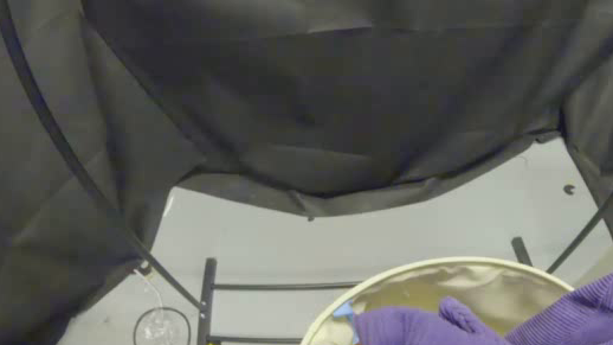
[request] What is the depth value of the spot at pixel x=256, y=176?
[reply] 1.178m
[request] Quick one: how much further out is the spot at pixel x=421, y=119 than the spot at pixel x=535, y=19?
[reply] 0.227m
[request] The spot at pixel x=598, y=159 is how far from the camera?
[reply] 1.020m
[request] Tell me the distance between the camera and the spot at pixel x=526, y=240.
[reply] 0.953m
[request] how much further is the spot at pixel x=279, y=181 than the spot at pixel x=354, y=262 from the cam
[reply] 0.156m
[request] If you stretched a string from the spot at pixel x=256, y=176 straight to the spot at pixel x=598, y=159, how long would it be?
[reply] 1.167m
